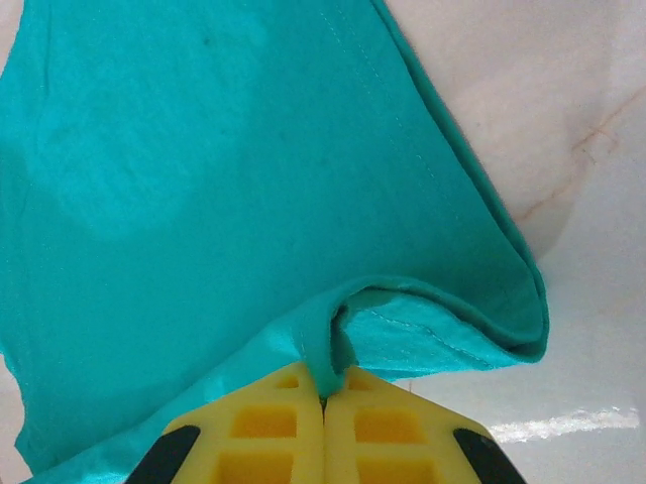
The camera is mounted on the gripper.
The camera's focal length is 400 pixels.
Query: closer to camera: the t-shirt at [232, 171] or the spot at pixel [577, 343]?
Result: spot at pixel [577, 343]
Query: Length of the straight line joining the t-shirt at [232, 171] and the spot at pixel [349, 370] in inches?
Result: 5.4
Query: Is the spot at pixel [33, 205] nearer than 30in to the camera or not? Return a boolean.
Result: True
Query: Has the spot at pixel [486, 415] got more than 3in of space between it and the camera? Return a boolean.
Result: True
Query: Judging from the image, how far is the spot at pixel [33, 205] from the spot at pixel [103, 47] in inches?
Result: 6.8
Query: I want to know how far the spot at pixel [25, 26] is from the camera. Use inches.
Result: 11.1
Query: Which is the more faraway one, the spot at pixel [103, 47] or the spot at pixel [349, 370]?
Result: spot at pixel [103, 47]
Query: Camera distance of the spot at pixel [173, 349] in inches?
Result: 10.1
